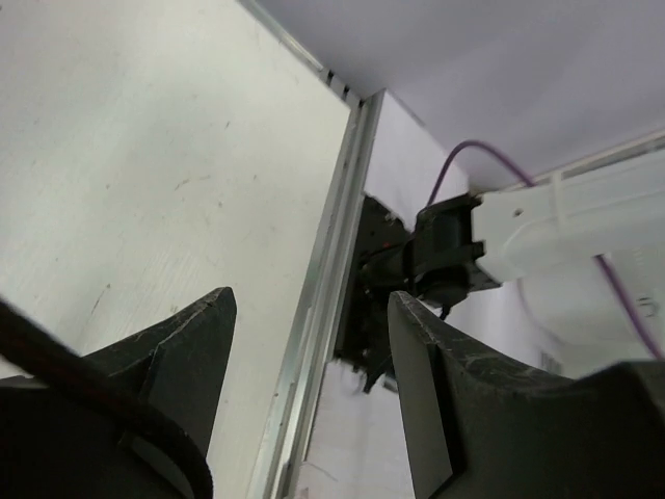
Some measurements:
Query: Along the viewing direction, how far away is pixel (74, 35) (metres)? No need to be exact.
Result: 0.30 m
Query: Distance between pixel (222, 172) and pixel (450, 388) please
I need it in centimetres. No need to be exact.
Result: 33 cm
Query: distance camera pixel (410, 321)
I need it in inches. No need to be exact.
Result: 4 in
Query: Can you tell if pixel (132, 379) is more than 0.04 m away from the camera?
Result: Yes
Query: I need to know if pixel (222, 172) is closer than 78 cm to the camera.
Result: Yes
